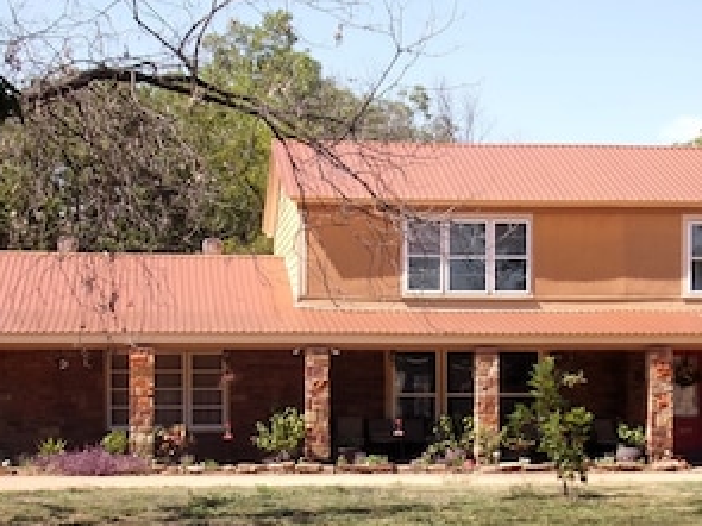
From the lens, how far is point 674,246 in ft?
88.1

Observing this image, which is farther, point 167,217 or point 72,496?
point 72,496

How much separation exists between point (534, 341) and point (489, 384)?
1110 millimetres

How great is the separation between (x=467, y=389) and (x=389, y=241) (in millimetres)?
10502

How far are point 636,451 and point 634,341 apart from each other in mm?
2019

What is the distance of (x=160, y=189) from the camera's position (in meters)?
13.9

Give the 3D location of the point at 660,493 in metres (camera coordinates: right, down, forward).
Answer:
(4.12, 3.06, 18.28)

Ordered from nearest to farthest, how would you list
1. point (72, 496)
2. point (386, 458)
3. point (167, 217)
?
point (167, 217) < point (72, 496) < point (386, 458)

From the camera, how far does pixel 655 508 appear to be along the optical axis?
16123 mm

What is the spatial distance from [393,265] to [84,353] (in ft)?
19.2

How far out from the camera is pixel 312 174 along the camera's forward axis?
25300 mm

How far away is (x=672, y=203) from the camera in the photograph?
86.7ft

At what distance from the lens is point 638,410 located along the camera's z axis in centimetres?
2707

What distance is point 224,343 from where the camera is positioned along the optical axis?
24.6 m

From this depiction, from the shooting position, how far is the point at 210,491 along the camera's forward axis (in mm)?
19022

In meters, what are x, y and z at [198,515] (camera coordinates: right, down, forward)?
(-1.69, 2.80, 15.41)

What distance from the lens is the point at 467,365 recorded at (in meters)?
27.4

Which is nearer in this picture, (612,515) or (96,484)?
(612,515)

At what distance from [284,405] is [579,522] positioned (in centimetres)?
1265

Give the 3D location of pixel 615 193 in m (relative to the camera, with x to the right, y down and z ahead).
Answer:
(5.02, -1.31, 26.56)

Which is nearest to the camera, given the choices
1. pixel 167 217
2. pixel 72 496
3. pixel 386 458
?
pixel 167 217

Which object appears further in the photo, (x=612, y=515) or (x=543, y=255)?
(x=543, y=255)

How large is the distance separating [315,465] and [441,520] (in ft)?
30.6
